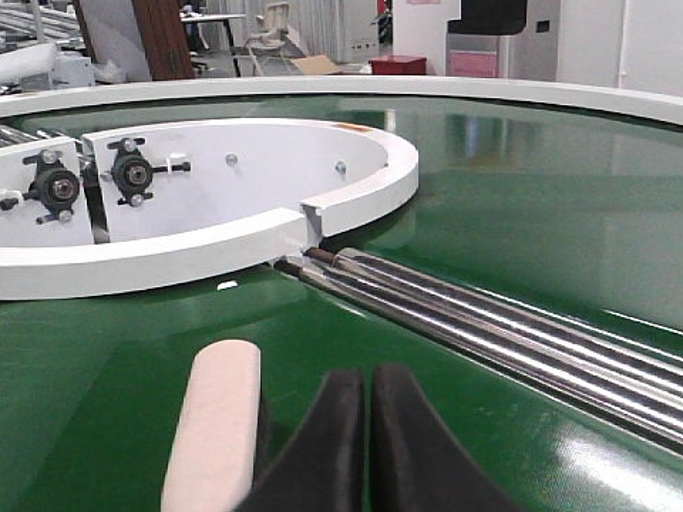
<question>depth from camera for the point at (244, 202)
Options: 2.337 m | 1.140 m</question>
<answer>1.140 m</answer>
<question>Between the point at (234, 88) and the broom at (212, 438), which is further from where the shot was taken?
Options: the broom at (212, 438) | the point at (234, 88)</question>
<answer>the point at (234, 88)</answer>
<question>What's the distance from my viewpoint to the point at (306, 86)?
Options: 0.777 m | 1.667 m</question>
<answer>1.667 m</answer>
<question>distance from the broom at (212, 438) to the point at (490, 367)?
Options: 0.831 m | 0.224 m | 0.347 m | 0.537 m</question>
<answer>0.224 m</answer>
<question>Camera distance of the point at (87, 198)?
Options: 0.162 m | 1.061 m | 0.567 m | 0.303 m</question>
<answer>1.061 m</answer>
<question>Quick one: depth of the point at (490, 367)?
Options: 0.056 m | 0.232 m | 0.475 m | 0.114 m</question>
<answer>0.475 m</answer>
<question>Please tell me the depth of the point at (416, 361) as seen from the camera.
Options: 0.228 m | 0.484 m | 0.108 m</question>
<answer>0.484 m</answer>
